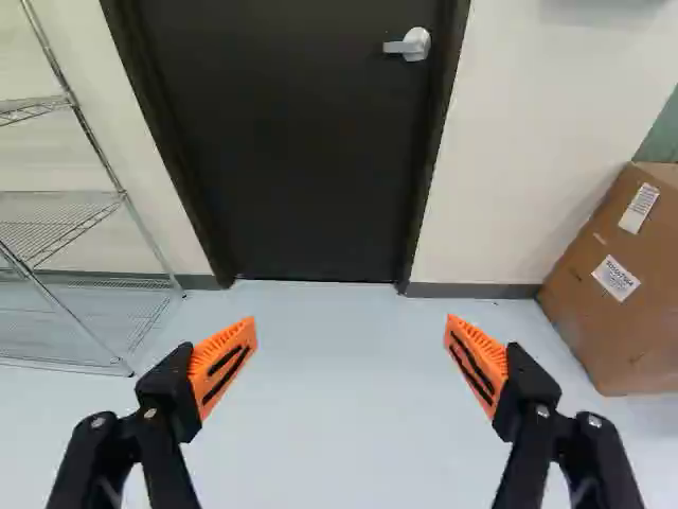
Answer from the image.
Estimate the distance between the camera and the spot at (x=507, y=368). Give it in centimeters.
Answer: around 12.2 centimetres
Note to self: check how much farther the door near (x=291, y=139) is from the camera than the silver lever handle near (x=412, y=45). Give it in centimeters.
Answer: around 22.8 centimetres
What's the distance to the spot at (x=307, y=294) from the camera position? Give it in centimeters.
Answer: around 135.9 centimetres
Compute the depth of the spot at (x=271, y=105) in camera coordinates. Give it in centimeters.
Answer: around 90.0 centimetres
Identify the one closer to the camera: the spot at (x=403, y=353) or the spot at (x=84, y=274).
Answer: the spot at (x=403, y=353)
